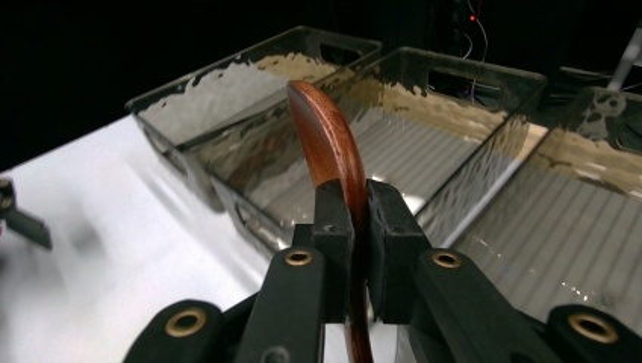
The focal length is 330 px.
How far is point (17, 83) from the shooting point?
2.523 feet

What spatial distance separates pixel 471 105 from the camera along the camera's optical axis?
1.133 ft

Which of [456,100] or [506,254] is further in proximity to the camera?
[456,100]

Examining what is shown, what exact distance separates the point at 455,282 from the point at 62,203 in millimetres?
444

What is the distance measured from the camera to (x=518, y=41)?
1.33 metres

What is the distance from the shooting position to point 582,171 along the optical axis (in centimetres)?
29.1

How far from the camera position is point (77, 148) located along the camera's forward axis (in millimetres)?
455

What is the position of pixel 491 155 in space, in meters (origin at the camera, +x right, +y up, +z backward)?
(0.129, 0.020, -0.249)

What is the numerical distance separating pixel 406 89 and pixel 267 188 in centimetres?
20.2

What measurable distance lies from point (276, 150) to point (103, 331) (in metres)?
0.20

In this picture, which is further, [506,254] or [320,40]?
[320,40]

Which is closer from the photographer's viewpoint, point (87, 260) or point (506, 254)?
point (506, 254)

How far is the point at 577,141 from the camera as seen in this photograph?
0.935ft

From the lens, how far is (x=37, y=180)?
412 mm

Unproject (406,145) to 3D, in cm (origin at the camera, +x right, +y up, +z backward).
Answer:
(9.2, 3.8, -35.5)

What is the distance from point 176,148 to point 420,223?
208 millimetres

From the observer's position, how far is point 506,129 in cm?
25.1

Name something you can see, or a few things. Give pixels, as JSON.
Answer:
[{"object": "curved wooden spoon", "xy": [326, 142]}]
